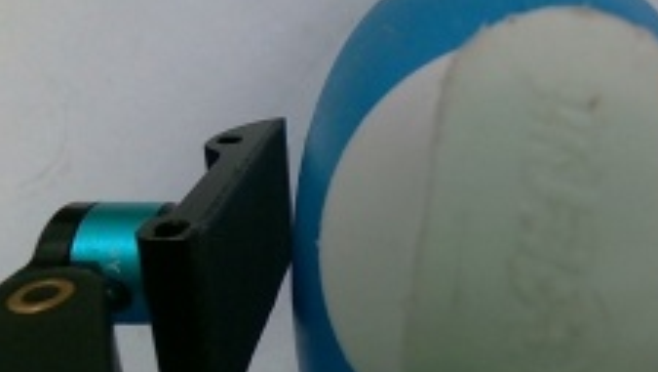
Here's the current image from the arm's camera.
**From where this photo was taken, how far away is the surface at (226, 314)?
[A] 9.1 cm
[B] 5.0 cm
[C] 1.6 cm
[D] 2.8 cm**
[A] 9.1 cm

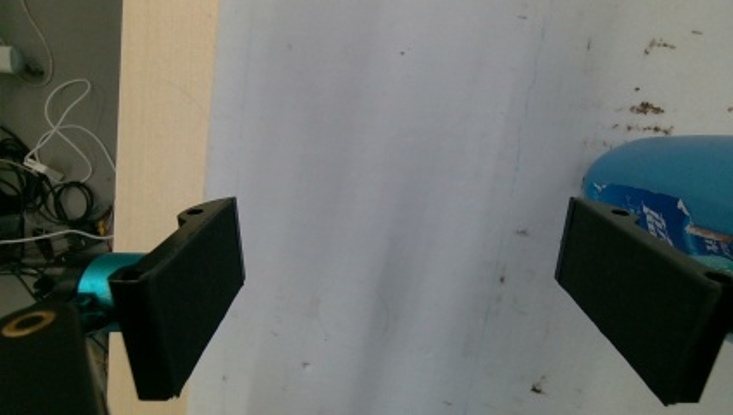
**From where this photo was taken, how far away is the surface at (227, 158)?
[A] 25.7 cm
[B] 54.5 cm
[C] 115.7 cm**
[A] 25.7 cm

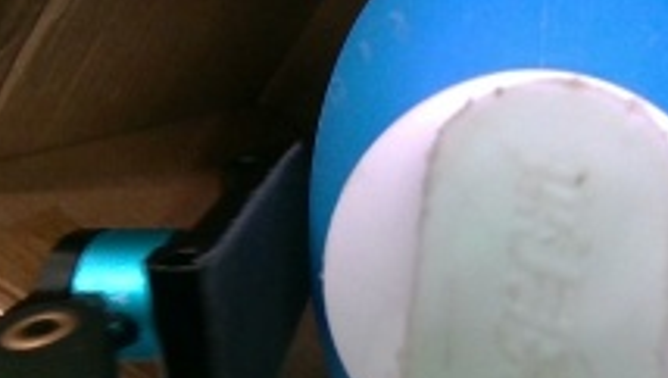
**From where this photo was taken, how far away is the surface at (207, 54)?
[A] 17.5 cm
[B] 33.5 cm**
[A] 17.5 cm

